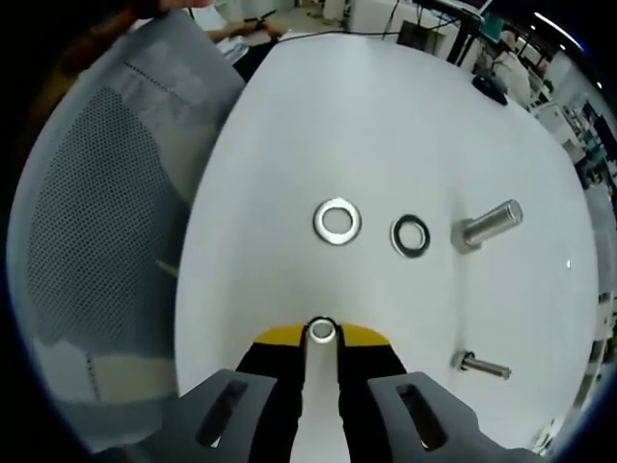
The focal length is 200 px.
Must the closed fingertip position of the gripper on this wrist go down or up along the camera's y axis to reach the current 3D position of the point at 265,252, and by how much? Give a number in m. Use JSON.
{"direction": "up", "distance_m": 0.050}

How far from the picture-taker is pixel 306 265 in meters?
0.143

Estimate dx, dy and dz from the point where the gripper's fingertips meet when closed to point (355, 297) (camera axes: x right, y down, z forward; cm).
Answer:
(2.4, -1.8, 1.1)

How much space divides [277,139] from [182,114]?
109mm

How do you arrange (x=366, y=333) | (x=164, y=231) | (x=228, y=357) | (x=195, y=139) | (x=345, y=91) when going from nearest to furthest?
(x=366, y=333) < (x=228, y=357) < (x=164, y=231) < (x=195, y=139) < (x=345, y=91)

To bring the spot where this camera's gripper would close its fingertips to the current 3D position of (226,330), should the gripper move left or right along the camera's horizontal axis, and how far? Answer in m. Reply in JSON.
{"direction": "left", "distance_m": 0.070}

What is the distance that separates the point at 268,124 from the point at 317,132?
0.051m

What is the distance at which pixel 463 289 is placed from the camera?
0.137 meters

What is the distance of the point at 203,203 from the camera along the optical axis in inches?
6.16

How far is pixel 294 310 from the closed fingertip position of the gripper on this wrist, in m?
0.023

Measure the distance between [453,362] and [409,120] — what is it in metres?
0.249

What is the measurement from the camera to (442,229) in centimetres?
15.2

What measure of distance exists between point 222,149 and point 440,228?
8.42 inches

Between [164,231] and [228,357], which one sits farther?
[164,231]

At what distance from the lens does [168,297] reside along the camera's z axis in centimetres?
14.0

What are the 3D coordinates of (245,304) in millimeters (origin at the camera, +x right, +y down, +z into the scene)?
(-50, 49, 135)

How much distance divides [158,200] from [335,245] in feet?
0.516

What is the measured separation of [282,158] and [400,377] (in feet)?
0.571

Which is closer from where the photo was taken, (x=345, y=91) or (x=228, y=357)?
(x=228, y=357)

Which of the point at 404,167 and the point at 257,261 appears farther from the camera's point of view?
the point at 404,167

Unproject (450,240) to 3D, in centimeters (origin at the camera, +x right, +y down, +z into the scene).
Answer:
(11.6, 0.4, 14.9)

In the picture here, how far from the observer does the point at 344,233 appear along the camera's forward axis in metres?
0.149

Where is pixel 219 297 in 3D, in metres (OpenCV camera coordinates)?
(-0.072, 0.046, 0.136)

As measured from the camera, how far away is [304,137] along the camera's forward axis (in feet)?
0.575

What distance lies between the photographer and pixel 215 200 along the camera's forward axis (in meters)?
0.157

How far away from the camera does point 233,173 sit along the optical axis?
164 millimetres

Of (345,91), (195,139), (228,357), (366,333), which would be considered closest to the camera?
(366,333)
